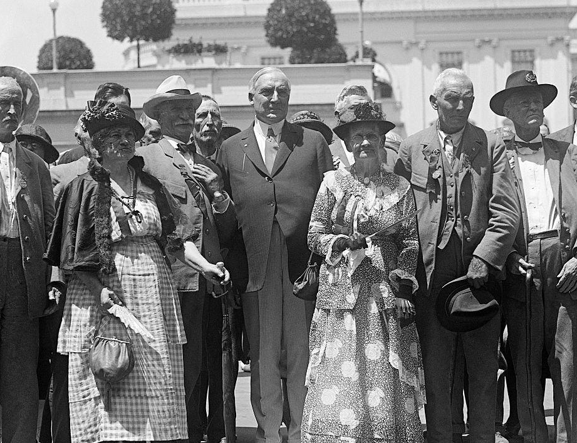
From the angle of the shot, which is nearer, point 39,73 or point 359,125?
point 359,125

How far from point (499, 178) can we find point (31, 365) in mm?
3070

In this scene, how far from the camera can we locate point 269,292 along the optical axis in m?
5.91

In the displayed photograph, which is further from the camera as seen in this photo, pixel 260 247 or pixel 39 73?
pixel 39 73

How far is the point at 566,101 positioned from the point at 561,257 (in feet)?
150

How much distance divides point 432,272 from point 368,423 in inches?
38.7

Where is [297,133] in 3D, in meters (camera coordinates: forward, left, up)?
(6.17, -0.06, 0.58)

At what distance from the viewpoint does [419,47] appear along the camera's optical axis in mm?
52746

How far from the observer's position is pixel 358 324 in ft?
18.1

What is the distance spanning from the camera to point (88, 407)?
203 inches

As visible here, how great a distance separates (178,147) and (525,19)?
163 feet

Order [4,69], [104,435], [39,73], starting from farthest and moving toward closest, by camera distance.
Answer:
[39,73]
[4,69]
[104,435]

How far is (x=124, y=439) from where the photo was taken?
16.8 feet

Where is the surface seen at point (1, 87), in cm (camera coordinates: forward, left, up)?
(568, 175, 82)

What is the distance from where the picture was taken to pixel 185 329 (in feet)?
19.2

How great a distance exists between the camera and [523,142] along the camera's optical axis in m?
5.97

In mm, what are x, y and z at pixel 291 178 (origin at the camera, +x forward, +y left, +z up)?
(5987, -16, 276)

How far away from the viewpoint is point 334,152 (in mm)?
7389

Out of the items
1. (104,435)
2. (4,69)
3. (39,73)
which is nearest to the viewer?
(104,435)

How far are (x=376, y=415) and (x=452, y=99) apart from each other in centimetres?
197

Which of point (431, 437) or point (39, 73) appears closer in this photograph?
point (431, 437)

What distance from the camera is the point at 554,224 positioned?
5.78 meters

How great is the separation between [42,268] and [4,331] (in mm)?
435
